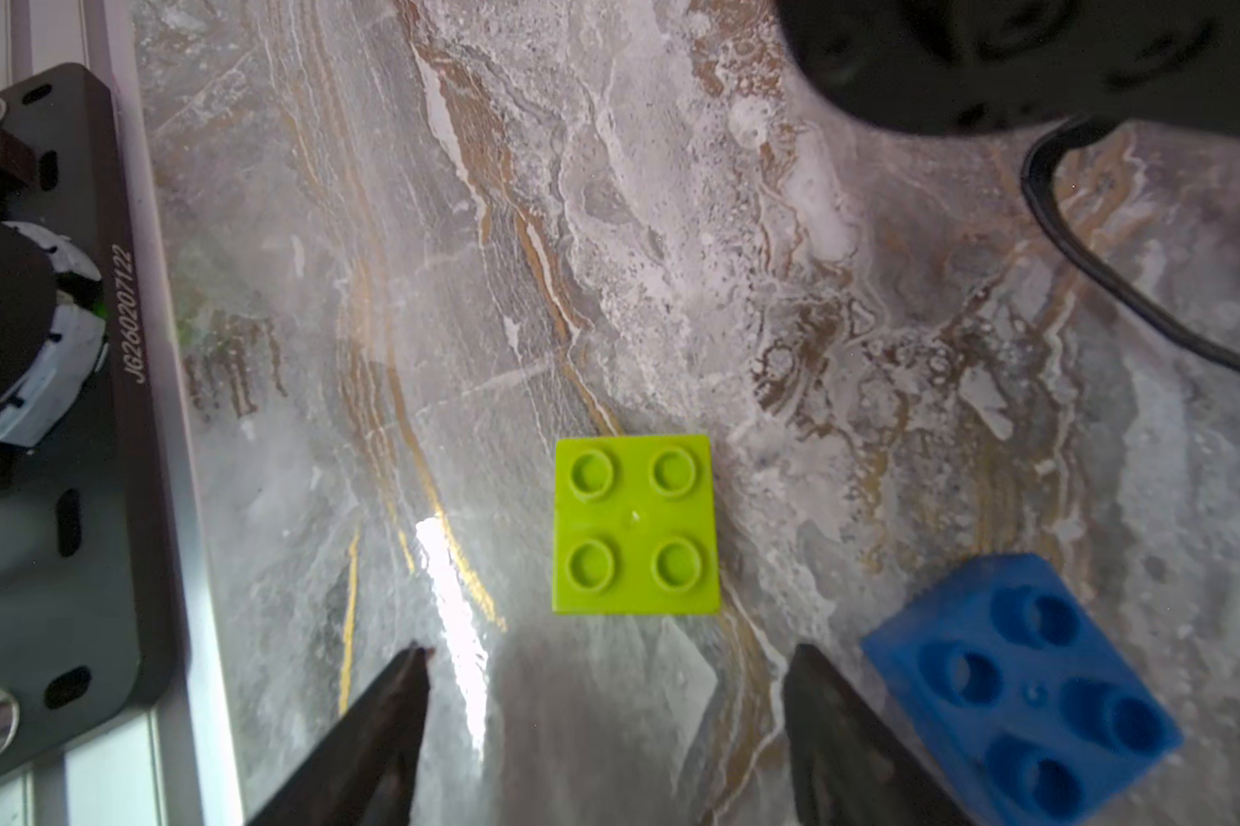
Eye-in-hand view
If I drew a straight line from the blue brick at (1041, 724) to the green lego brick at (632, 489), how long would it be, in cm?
7.5 cm

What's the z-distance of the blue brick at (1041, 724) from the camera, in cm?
9.0 cm

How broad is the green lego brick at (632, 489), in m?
0.031 m

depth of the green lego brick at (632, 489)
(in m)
0.110 m

